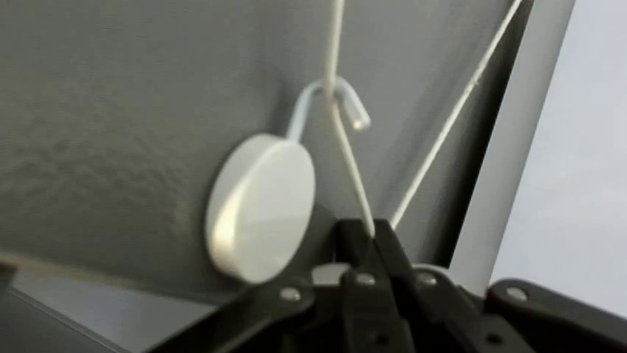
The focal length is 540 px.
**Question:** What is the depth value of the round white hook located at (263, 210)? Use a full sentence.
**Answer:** From the lens, the round white hook located at (263, 210) is about 119 mm away.

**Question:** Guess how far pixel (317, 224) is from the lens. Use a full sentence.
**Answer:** Pixel (317, 224) has a depth from the camera of 157 mm.

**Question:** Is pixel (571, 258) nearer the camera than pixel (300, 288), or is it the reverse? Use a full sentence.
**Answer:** Between pixel (571, 258) and pixel (300, 288), the lens is nearest to pixel (300, 288).

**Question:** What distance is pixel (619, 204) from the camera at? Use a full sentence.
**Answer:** From the lens, pixel (619, 204) is about 257 mm away.

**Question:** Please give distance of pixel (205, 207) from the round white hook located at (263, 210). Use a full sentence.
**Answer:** The distance from pixel (205, 207) to the round white hook located at (263, 210) is 14 mm.

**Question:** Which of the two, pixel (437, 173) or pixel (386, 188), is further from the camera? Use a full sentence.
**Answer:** Between pixel (437, 173) and pixel (386, 188), the one lying at greater depth is pixel (437, 173).

